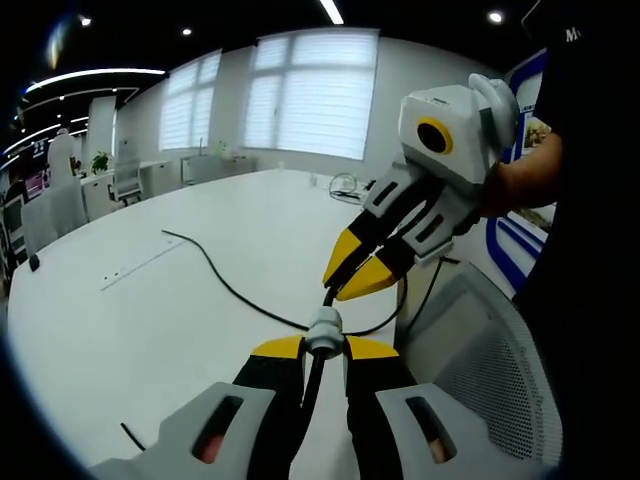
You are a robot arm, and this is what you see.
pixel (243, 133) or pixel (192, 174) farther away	pixel (243, 133)
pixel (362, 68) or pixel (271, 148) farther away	pixel (271, 148)
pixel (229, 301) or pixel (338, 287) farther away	pixel (229, 301)
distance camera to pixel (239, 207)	0.84 m
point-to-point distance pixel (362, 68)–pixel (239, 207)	2.30 m
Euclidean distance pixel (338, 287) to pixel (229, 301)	0.27 m
